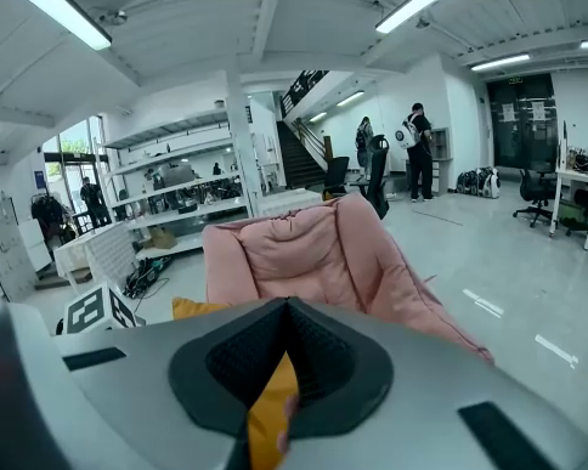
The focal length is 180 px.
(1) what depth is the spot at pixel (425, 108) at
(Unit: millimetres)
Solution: 2704 millimetres
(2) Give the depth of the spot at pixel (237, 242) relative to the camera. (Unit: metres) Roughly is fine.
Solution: 0.62 metres
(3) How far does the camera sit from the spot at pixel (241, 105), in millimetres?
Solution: 2201 millimetres
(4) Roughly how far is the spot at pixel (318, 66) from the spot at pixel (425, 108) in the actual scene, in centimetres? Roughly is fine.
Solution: 229 centimetres
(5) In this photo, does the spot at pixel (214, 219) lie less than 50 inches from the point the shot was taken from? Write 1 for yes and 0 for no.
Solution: 0
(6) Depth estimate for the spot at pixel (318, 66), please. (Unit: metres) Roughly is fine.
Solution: 2.32 metres
